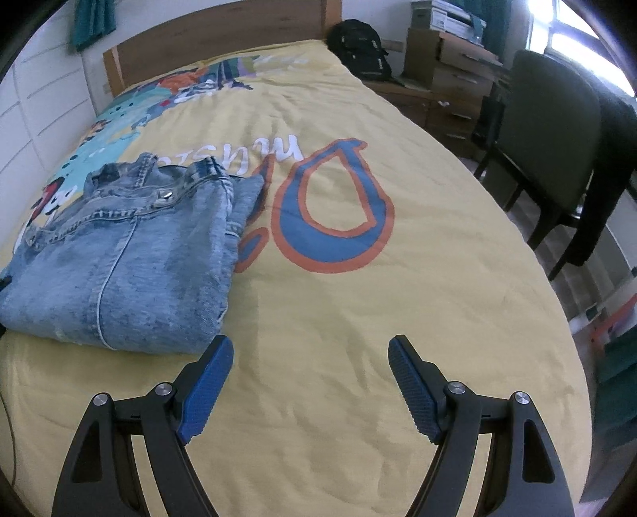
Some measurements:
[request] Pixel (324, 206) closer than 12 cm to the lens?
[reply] no
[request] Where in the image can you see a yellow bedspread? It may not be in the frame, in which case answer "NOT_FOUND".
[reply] (339, 310)
